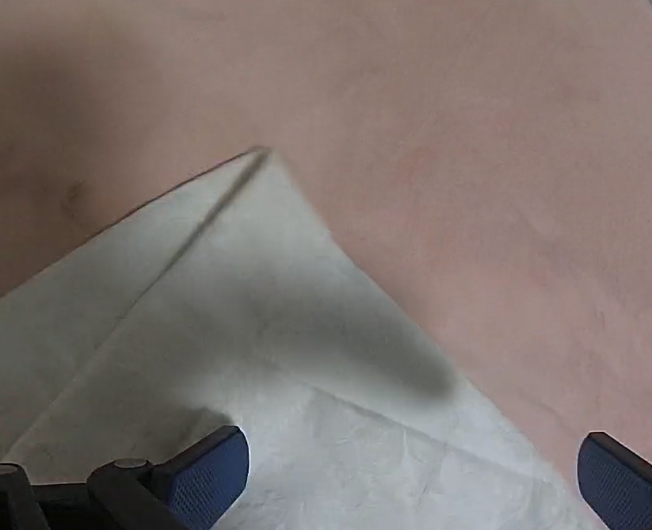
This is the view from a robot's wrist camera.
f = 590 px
- Find the distance between point column 86, row 229 and the camera.
(A) 19 mm (B) 73 mm (C) 37 mm (D) 142 mm
- D
- Need depth of point column 306, row 258 from the camera.
(A) 162 mm (B) 35 mm (C) 16 mm (D) 75 mm
- A
- What distance separates point column 643, row 123 from the camera?
(A) 266 mm (B) 131 mm (C) 540 mm
- A
- How far from point column 306, row 465 is point column 489, row 455?
(A) 63 mm (B) 135 mm
- A
- point column 489, row 455 further than 80 mm from cam
(A) No (B) Yes
- B
- What distance is point column 509, row 347 from the camera at?
(A) 190 mm (B) 105 mm (C) 59 mm (D) 341 mm
- A
- Looking at this photo, what's the depth of point column 85, row 363?
(A) 132 mm (B) 276 mm (C) 30 mm (D) 63 mm
- A
